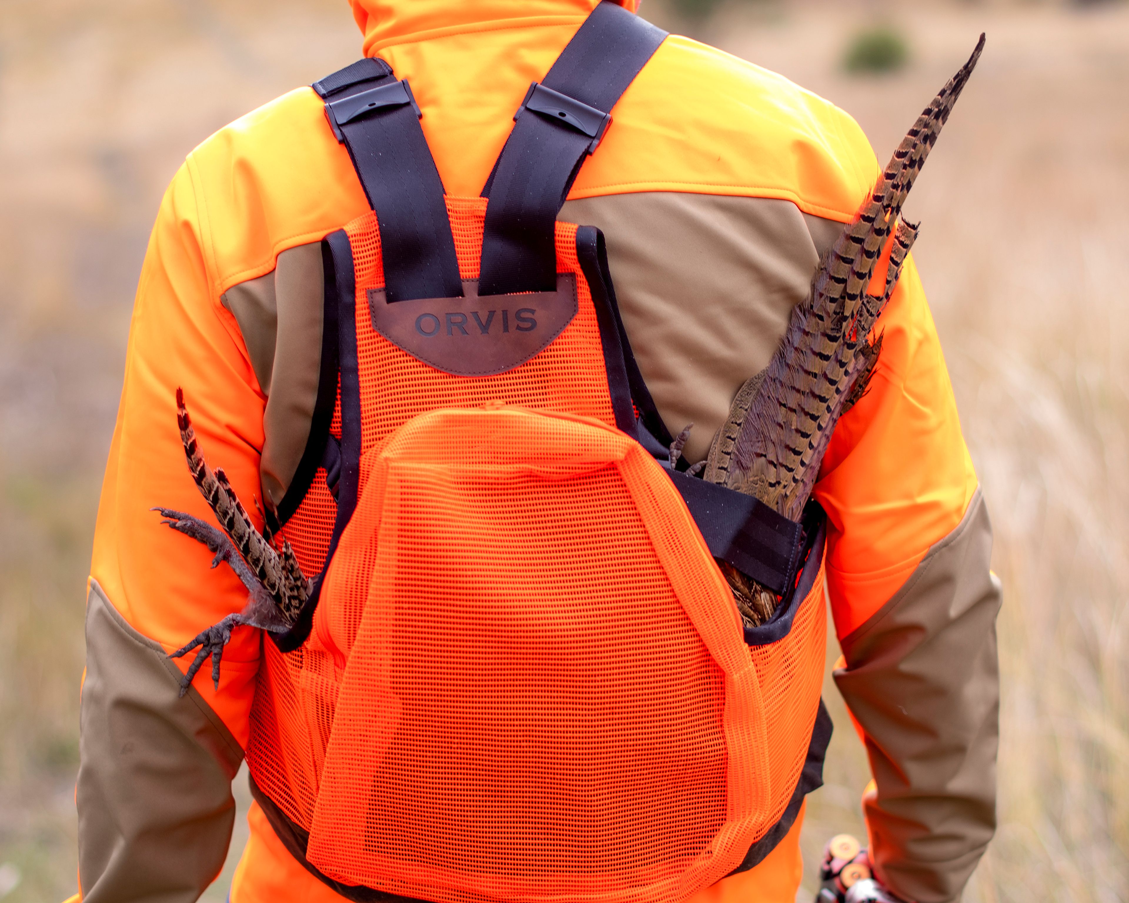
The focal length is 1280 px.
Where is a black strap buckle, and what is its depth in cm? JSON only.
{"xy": [566, 112], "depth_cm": 85.9}
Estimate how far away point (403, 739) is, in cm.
86.6
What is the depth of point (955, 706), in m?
1.054
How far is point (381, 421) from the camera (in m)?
0.858
